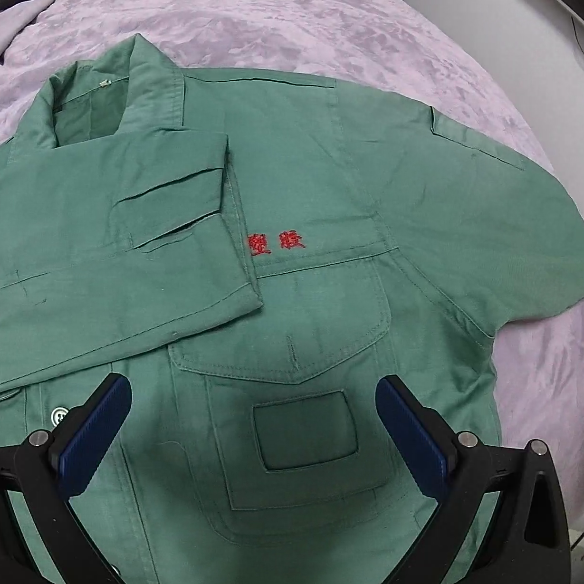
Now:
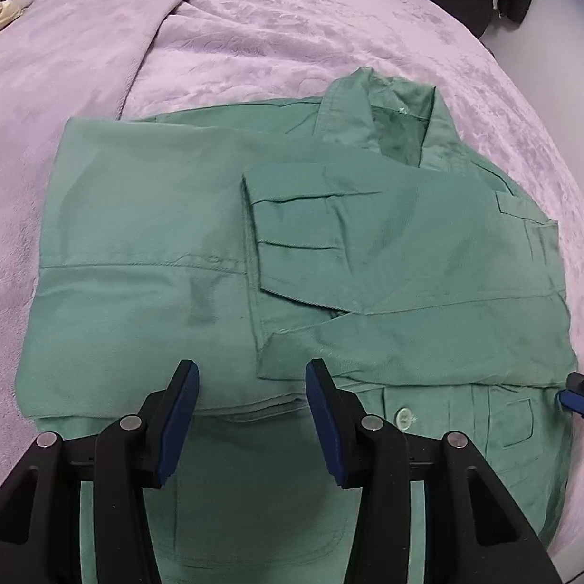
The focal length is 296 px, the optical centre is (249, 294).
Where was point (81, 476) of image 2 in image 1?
on the gripper
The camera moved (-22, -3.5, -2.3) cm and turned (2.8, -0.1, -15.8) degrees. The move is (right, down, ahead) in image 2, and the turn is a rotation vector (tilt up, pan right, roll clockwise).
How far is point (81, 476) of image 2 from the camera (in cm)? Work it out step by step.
Match in image 1: it moves with the camera, so can't triangulate
Estimated depth ≈ 6.5 cm
